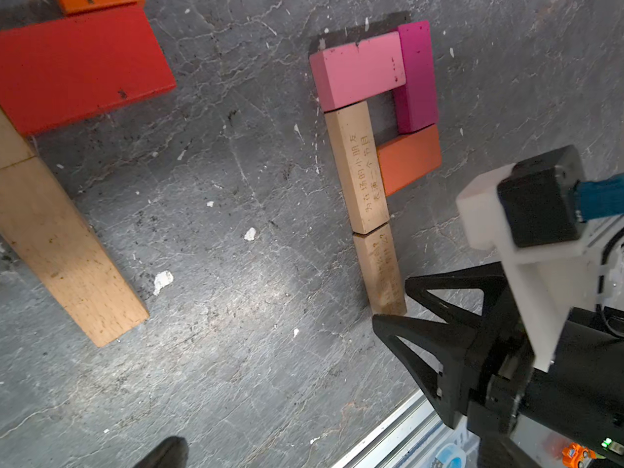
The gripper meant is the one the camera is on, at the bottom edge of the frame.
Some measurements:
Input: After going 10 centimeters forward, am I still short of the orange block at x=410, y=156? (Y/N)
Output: Y
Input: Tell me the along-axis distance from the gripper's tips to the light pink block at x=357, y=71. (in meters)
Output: 0.161
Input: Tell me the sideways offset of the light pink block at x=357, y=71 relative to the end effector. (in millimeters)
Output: 13 right
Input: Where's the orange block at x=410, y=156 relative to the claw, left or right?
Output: right
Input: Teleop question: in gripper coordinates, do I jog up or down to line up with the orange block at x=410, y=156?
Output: up
